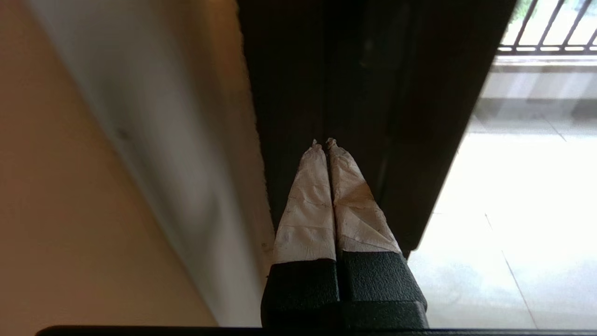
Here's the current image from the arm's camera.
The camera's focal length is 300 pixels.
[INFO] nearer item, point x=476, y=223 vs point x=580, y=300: point x=580, y=300
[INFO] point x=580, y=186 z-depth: 5.2 ft
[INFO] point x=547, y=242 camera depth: 4.4 ft
